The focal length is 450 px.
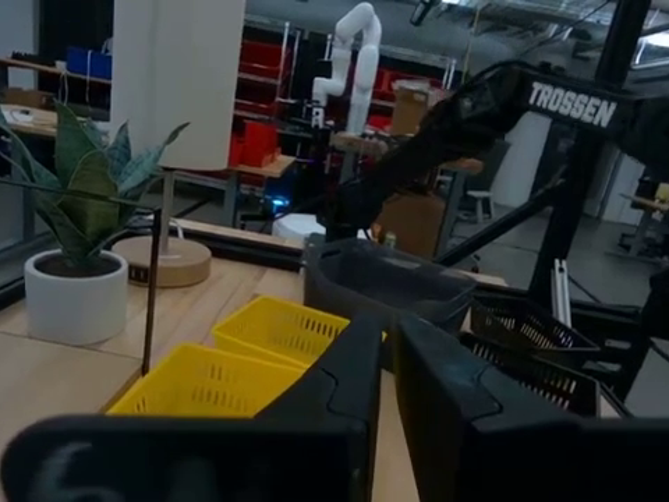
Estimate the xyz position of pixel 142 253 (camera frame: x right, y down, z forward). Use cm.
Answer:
(-29.4, 0.3, 70.2)

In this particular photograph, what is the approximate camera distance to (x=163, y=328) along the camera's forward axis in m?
0.56

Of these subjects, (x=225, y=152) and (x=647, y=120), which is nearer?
(x=647, y=120)

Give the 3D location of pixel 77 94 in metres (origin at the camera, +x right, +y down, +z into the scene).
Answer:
(-2.302, -1.404, 4.112)

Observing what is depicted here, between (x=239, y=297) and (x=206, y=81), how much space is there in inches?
12.05

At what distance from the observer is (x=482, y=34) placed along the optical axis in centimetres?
478.0

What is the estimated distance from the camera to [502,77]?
479mm

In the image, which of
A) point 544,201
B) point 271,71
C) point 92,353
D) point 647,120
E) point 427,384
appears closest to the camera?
point 427,384

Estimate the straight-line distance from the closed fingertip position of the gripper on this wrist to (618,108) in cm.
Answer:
38.5

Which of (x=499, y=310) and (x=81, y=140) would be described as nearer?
(x=81, y=140)

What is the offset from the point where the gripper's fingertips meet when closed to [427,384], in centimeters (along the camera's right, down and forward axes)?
(0.2, 0.3, -3.2)

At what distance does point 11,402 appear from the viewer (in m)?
0.39

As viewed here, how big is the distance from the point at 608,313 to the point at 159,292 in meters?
0.83

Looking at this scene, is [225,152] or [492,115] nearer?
[492,115]

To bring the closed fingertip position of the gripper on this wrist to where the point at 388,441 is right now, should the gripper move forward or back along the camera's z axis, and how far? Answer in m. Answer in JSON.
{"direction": "forward", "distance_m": 0.322}

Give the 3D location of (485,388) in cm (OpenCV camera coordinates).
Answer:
(2.3, 2.1, 6.6)

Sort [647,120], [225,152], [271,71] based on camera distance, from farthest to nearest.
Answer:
1. [271,71]
2. [225,152]
3. [647,120]

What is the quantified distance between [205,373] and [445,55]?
16.729 ft

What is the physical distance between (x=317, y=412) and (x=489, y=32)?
5.54 metres

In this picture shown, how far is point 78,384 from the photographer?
42.2 cm

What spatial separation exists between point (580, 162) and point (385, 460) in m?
0.64

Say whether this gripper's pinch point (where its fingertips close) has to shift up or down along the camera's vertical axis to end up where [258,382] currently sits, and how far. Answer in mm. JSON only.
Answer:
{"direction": "down", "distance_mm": 88}

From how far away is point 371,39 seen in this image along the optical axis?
2.37 meters

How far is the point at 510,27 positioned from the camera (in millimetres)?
4770

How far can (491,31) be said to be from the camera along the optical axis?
4.78 m

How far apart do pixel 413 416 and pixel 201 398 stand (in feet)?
1.09

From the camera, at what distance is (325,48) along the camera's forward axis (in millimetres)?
4193
